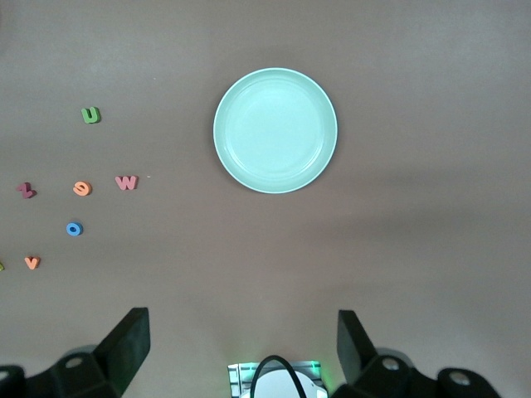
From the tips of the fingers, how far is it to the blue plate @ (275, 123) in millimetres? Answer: Approximately 413mm.
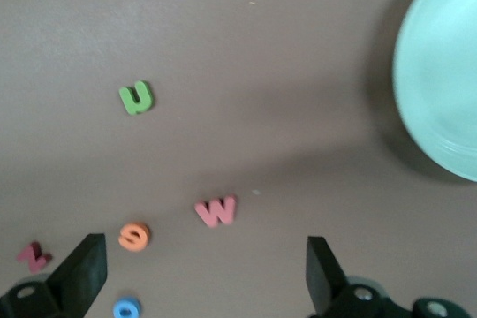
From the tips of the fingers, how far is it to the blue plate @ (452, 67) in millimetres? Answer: Approximately 248mm.
